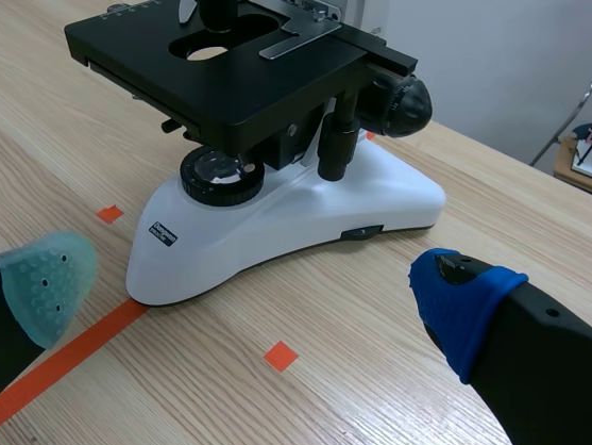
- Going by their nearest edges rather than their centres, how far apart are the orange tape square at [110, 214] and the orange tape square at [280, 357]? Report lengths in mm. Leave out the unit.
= 197
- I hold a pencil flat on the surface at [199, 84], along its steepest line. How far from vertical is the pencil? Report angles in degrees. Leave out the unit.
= 89
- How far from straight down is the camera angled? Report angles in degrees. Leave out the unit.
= 44
